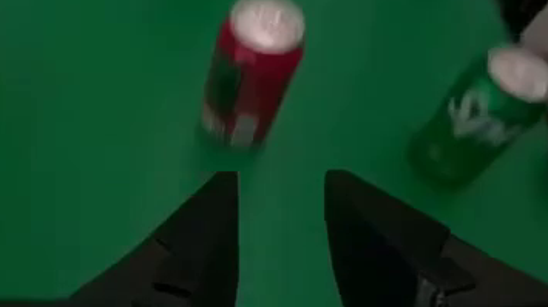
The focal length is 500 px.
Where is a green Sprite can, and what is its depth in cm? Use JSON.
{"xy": [494, 105], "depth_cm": 37.3}
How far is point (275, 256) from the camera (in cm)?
39.1
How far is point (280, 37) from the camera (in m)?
0.36
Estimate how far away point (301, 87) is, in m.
0.50
